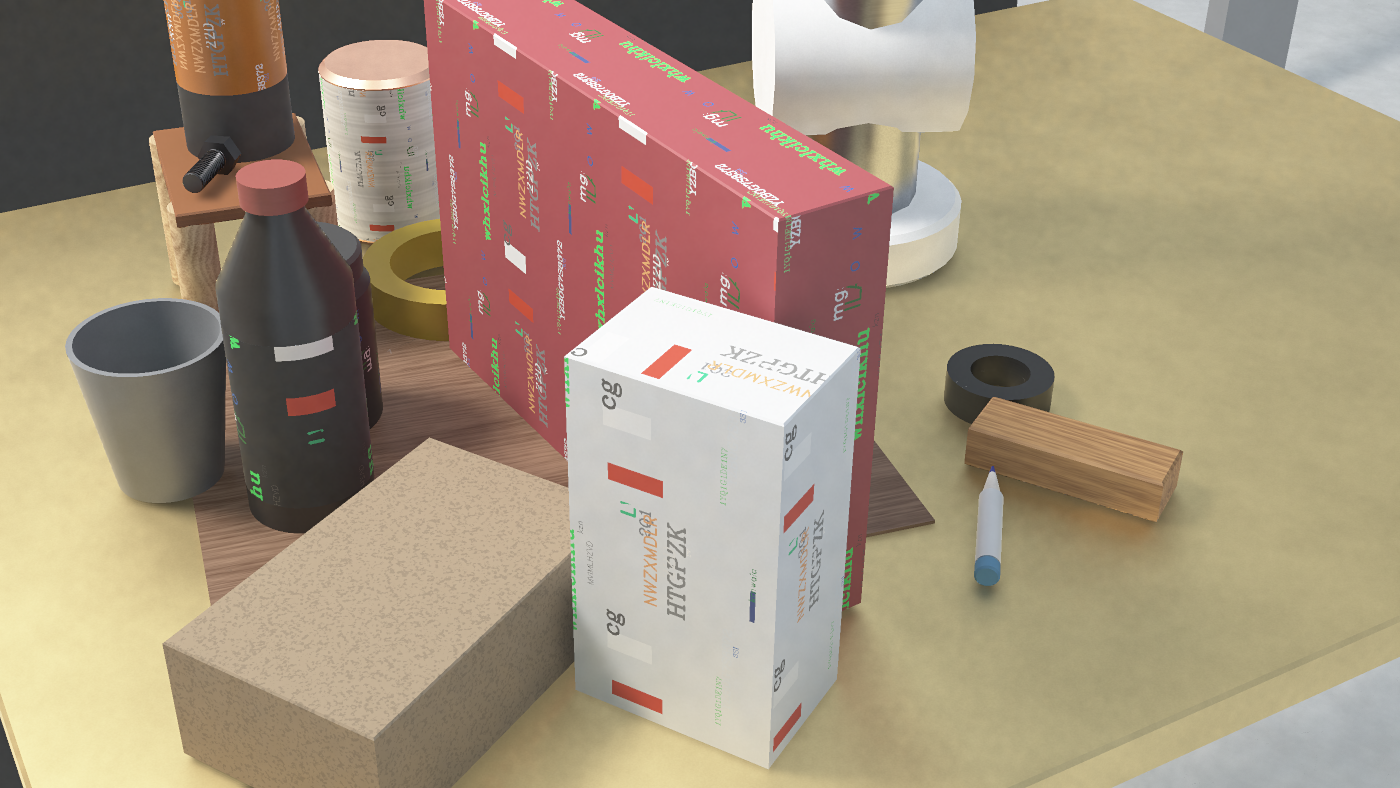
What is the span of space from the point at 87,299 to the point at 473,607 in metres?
0.45

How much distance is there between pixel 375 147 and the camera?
3.433ft

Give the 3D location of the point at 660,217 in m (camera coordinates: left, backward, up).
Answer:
(0.017, -0.731, 0.074)

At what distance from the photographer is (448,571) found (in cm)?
71.5

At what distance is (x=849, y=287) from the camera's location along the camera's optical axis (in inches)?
27.31

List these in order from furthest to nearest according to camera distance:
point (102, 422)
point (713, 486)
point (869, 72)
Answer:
point (869, 72)
point (102, 422)
point (713, 486)

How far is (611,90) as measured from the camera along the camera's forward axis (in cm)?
75.9

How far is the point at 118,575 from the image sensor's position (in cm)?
80.8

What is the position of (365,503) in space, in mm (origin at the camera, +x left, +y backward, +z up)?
(145, -754, -47)

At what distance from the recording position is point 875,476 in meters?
0.88

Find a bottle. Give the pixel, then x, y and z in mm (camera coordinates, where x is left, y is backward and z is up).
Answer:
[292, 355], at (182, -781, 17)

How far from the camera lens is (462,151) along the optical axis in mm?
884

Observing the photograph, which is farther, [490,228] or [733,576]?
[490,228]

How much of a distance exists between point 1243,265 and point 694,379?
0.56 metres

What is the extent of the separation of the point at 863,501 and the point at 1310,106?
70.5cm

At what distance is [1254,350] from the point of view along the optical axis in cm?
99.3

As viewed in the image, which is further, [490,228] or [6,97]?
[6,97]

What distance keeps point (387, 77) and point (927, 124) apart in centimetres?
32.0

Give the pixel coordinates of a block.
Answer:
[1074, 458]
